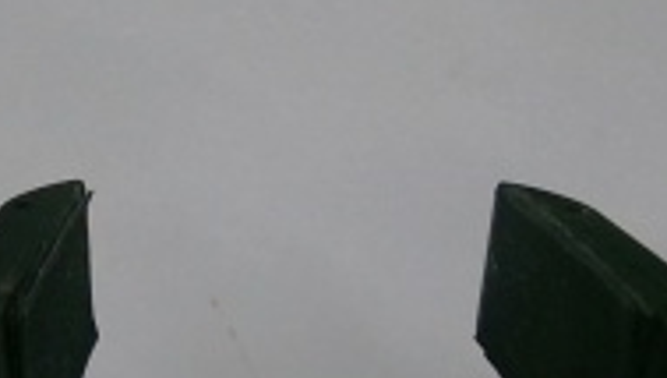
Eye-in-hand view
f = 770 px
Query: What's the as-the-crow-flies distance from point [5, 291] to point [584, 65] in mm? Leave out the unit.
Result: 300
Query: How far away from the viewer does point [386, 245] sit in mm? Leave out the unit.
Result: 269
Query: Which of point [538, 114] and point [538, 284] is the camera farther from?
Result: point [538, 114]
Query: depth of point [584, 65]
(in mm) Leave out the unit.
Result: 333
